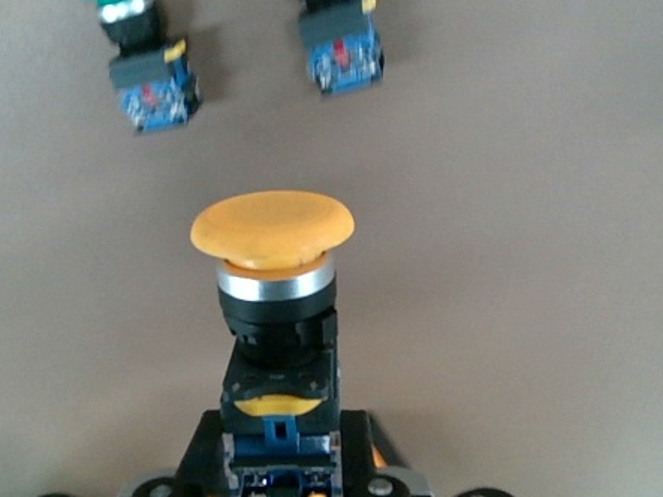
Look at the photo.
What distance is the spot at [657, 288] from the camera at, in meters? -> I'd say 0.36 meters.
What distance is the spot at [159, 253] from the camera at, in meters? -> I'd say 0.39 meters.
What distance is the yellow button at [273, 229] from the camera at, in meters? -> I'd say 0.14 meters.
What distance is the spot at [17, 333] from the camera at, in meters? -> I'd say 0.44 meters.
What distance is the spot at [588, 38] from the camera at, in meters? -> I'd say 0.29 meters.
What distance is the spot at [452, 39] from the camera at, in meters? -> I'd say 0.30 meters.
